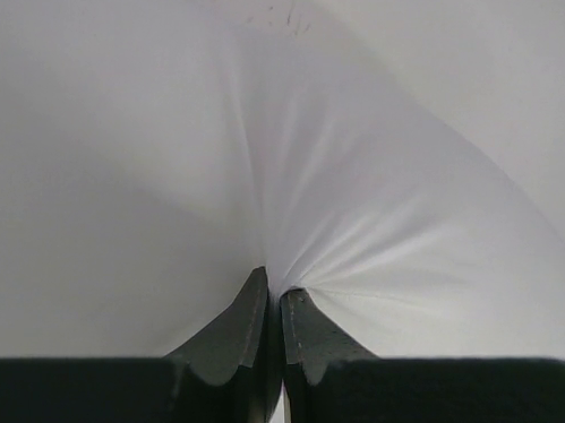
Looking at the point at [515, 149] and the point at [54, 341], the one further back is the point at [515, 149].
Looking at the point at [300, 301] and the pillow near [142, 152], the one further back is the pillow near [142, 152].
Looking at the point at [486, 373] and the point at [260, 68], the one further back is the point at [260, 68].
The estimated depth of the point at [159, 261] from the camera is 371 mm.
